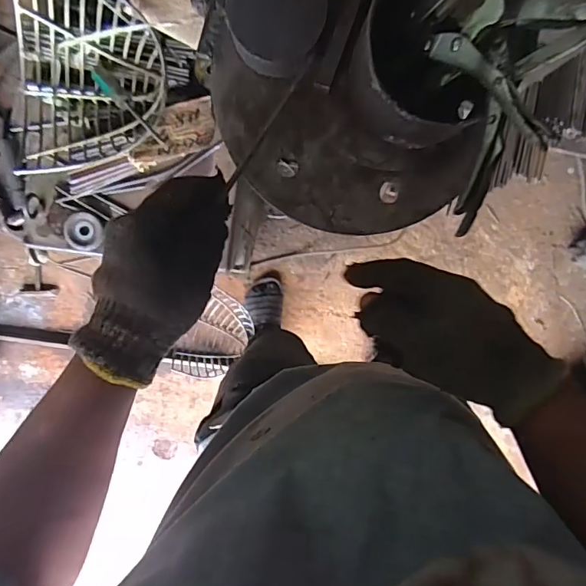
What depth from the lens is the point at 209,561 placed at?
0.198 metres

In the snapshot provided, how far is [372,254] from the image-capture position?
1224 millimetres

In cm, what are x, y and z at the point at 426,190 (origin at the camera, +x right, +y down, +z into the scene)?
(11.4, -8.4, 39.7)

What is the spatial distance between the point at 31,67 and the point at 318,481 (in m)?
0.715

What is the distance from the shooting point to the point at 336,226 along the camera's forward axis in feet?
1.313

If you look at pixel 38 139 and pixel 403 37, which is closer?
pixel 403 37

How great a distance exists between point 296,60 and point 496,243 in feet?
3.443

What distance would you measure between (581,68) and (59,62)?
82.3 centimetres

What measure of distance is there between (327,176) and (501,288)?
104.3 cm

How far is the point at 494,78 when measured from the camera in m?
0.294

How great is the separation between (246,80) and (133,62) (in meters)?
0.368

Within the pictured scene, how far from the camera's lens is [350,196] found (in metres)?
0.400

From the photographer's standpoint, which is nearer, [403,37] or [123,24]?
[403,37]

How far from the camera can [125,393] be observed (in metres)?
0.309

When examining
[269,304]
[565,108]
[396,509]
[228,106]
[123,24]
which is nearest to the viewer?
[396,509]

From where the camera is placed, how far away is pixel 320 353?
1.260 m

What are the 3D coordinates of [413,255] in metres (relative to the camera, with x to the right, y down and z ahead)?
(0.325, -0.094, 1.243)

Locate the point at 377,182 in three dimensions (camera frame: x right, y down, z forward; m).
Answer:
(0.072, -0.091, 0.398)

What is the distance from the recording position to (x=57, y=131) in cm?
68.4

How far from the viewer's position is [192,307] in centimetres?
32.2

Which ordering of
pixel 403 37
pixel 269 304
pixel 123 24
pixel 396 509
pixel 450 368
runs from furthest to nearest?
pixel 269 304
pixel 123 24
pixel 403 37
pixel 450 368
pixel 396 509

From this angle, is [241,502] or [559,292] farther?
[559,292]

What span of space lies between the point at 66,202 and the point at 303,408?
56.7 cm
